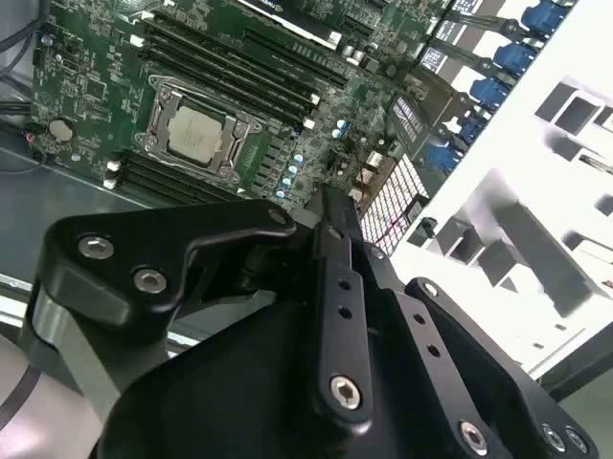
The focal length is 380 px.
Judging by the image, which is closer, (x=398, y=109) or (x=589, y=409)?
(x=398, y=109)

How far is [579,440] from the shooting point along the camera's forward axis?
0.082 m

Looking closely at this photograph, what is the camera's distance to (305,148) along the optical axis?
1.138 ft

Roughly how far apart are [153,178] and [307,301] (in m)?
0.317

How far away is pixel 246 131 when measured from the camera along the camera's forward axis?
337 millimetres

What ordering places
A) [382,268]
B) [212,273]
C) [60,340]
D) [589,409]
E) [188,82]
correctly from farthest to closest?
[589,409] > [188,82] > [382,268] > [212,273] > [60,340]

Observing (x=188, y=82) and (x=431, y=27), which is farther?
(x=188, y=82)

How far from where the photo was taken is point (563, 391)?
1.827 meters

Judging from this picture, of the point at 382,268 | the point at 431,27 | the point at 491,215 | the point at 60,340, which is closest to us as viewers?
the point at 60,340

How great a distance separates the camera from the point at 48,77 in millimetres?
322

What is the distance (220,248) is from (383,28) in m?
0.265

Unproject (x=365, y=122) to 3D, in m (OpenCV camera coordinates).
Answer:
(0.053, -0.091, 0.331)

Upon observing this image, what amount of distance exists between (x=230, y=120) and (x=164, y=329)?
281 mm

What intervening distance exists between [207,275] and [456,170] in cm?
14.5

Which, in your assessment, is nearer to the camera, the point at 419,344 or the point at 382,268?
the point at 419,344

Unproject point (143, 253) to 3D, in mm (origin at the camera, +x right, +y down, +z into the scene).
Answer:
(-33, 6, 78)

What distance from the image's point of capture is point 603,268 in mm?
419

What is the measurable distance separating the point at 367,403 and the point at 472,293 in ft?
1.438

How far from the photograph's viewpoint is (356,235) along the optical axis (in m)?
0.135

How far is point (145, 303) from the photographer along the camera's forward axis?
68 mm

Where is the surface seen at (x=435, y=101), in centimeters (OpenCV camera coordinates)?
(8.1, -7.7, 23.4)

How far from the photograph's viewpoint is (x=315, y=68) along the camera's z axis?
0.308 metres

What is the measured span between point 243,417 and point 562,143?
1.282 ft
